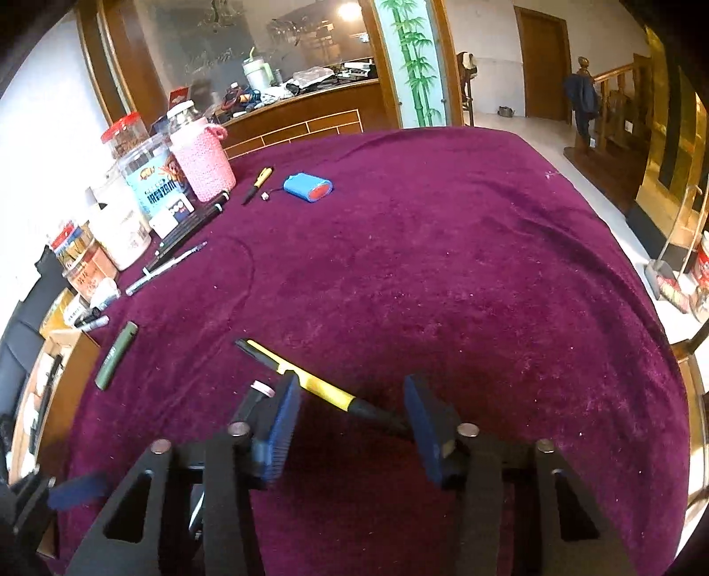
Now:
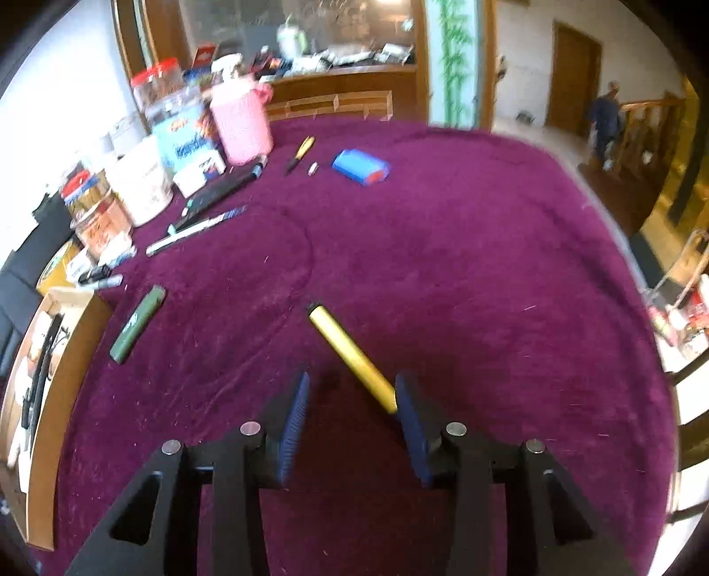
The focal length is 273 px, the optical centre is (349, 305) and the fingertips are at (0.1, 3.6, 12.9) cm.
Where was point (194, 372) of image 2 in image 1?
[154, 392]
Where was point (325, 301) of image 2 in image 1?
[258, 319]
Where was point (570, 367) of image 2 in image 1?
[532, 352]
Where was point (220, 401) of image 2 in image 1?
[170, 415]
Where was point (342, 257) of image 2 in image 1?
[280, 275]
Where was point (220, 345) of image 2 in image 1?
[175, 367]
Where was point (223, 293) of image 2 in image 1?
[181, 322]
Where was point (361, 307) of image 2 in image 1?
[290, 320]
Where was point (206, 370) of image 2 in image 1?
[163, 389]
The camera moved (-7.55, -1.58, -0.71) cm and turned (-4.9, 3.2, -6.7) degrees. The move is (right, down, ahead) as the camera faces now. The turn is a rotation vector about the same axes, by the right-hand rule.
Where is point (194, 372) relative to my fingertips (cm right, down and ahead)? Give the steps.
Same point in image 1: (154, 392)
Lens distortion: too large to triangulate
Depth by eye: about 21.6 cm
Right of the camera: about -14.3 cm
Down from the camera: about 6.2 cm
From the fingertips = (right, down, depth) - fingertips = (-14.3, 6.2, 21.6) - (0.1, 3.6, 12.9) = (-14.4, 2.6, 8.7) cm
Would the fingertips close on that exact spot? no
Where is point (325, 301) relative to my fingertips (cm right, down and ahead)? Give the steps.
Same point in image 1: (258, 319)
Lens distortion: small
Corrected for the turn = (258, 319) rotated by (4.9, -3.2, 6.7) degrees = (241, 284)
Disparity in x = 241 - 325 = -84 px
Pixels from centre = 241 - 349 = -108 px
Depth = (focal length * move right - pixels from centre * move ahead) / disparity = (273 * (-7.55) - (-108) * (-0.71)) / (-84) = (-2061.15 - 76.68) / (-84) = -2137.83 / (-84) = 25.5 cm
Right of the camera = (x - centre x) * depth / focal length = (325 - 349) * 25.5 / 273 = -2.2 cm
Down from the camera = (y - centre y) * depth / focal length = (301 - 305) * 25.5 / 273 = -0.4 cm
From the fingertips = (right, down, depth) - fingertips = (-2.2, -0.4, 25.5) - (0.1, 3.6, 12.9) = (-2.3, -4.0, 12.6) cm
Would the fingertips close on that exact spot? no
